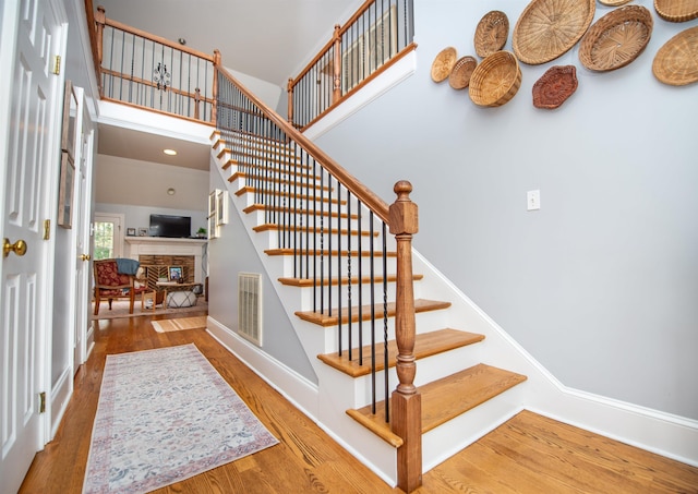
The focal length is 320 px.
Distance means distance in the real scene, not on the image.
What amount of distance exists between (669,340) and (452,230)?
4.07 ft

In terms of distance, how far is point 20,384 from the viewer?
1218 mm

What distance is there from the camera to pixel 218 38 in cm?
582

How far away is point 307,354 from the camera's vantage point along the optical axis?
178cm

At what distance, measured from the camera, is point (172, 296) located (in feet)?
18.3

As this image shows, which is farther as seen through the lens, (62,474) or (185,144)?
(185,144)

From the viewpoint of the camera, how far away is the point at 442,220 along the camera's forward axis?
238 centimetres

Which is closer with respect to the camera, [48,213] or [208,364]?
[48,213]

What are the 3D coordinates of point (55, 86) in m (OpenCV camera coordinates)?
(-1.45, -0.79, 1.58)

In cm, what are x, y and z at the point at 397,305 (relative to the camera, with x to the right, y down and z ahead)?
(19, 23, 125)

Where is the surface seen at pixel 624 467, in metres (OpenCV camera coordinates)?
(1.11, 0.89, 1.29)

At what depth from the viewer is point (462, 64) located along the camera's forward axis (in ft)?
7.22

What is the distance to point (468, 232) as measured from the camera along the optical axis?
2.19 meters

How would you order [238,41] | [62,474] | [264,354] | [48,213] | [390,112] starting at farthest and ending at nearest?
[238,41] → [390,112] → [264,354] → [48,213] → [62,474]

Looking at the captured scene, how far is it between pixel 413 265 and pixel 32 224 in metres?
2.22

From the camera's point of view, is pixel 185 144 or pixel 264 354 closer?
pixel 264 354

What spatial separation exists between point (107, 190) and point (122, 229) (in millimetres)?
945

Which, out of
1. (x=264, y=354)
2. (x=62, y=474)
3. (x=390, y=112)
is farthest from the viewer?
(x=390, y=112)

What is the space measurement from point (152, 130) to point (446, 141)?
362 cm

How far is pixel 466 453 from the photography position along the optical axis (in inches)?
55.2

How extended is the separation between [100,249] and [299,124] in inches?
217

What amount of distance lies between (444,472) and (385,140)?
99.0 inches

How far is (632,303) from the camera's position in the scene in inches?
58.8
